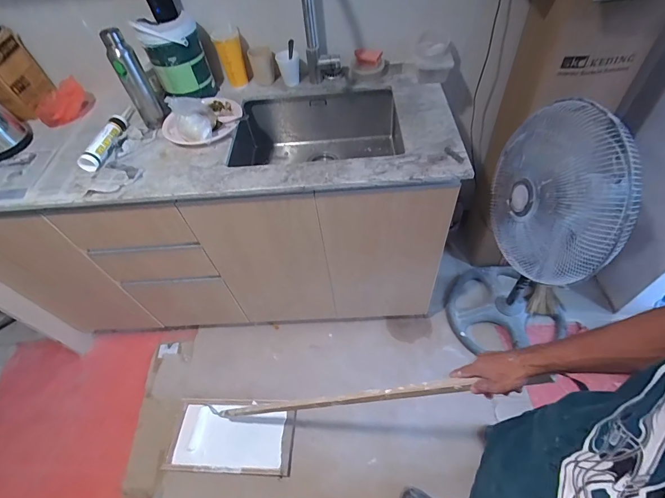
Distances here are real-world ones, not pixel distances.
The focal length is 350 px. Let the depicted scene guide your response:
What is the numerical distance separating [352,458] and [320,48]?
143.0 centimetres

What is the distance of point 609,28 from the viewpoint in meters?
0.893

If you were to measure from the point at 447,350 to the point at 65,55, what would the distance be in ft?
5.859

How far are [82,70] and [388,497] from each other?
73.08 inches

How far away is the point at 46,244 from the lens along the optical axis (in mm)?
1124

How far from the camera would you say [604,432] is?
31.4 cm

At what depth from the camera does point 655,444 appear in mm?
248

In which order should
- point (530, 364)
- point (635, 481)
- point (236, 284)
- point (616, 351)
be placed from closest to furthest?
point (635, 481) < point (616, 351) < point (530, 364) < point (236, 284)

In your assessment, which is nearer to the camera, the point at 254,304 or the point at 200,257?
the point at 200,257

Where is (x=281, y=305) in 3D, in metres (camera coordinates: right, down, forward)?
(-0.213, 0.236, 1.472)

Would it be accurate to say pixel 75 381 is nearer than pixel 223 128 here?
No

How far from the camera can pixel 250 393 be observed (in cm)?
149.0

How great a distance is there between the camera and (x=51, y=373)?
1.557 meters

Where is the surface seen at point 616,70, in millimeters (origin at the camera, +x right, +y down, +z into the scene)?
(820, -515, 1010)

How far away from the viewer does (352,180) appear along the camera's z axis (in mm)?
878

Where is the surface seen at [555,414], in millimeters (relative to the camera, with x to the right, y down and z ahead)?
(261, 194, 410)

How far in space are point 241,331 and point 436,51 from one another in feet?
4.351

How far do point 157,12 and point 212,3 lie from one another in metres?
0.167

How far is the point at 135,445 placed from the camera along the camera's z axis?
1374 mm

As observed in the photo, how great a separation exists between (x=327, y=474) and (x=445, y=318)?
2.544ft

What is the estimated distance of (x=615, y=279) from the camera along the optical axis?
1475mm

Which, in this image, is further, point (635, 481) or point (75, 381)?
point (75, 381)

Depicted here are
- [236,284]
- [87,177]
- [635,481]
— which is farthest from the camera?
[236,284]
